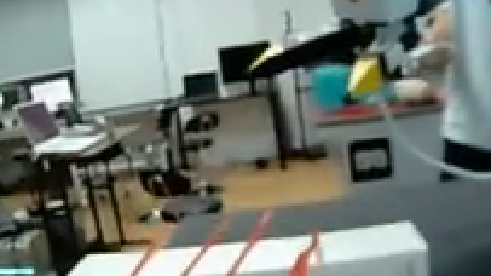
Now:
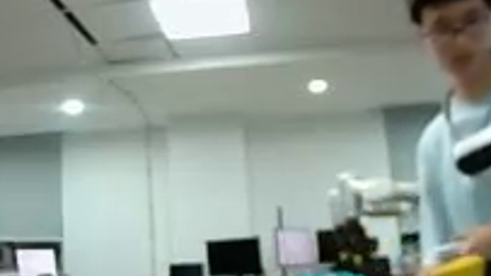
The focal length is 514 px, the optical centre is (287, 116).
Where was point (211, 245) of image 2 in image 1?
[223, 52]
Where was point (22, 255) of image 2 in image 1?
[38, 90]
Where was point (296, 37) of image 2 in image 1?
out of view
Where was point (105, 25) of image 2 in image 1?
out of view
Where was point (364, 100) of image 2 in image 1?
out of view
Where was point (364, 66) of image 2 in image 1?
out of view
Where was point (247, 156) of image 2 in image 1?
out of view
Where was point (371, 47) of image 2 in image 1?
out of view
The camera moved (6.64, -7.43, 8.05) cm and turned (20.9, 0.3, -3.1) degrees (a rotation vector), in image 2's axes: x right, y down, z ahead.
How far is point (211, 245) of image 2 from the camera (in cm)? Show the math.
Match in image 1: (223, 52)
Lens distortion: small
With the camera's turn undone = (223, 52) rotated by (-20.9, -0.3, 3.1) degrees = (217, 239)
Disparity in x = 217 - 211 = 6 px, too small to triangulate
Estimated depth ≈ 461.9 cm
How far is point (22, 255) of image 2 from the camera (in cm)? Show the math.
Match in image 1: (38, 90)
Lens distortion: too large to triangulate
Estimated depth ≈ 489.6 cm
